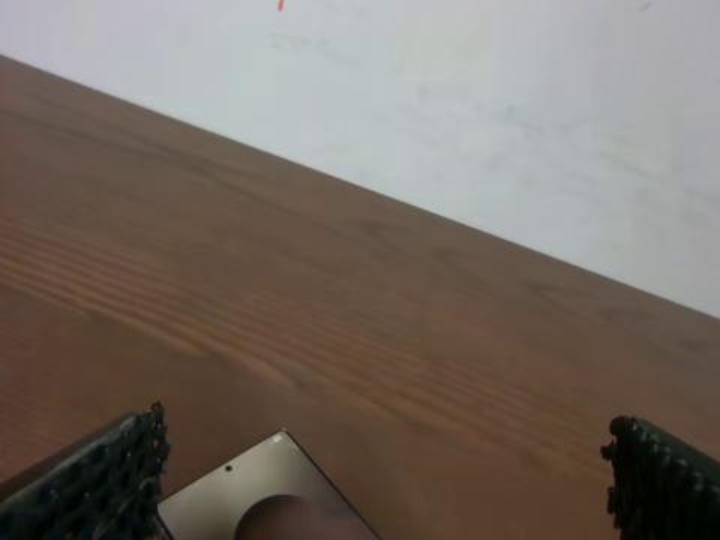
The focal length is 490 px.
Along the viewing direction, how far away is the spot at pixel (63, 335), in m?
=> Depth: 0.306 m.
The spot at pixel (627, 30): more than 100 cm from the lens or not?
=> no
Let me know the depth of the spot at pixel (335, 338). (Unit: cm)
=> 37.4 cm.
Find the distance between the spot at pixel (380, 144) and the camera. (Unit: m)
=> The spot at pixel (380, 144) sits about 0.595 m away.
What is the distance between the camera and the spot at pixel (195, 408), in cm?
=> The camera is 29.0 cm from the spot at pixel (195, 408).
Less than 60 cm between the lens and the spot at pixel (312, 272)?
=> yes
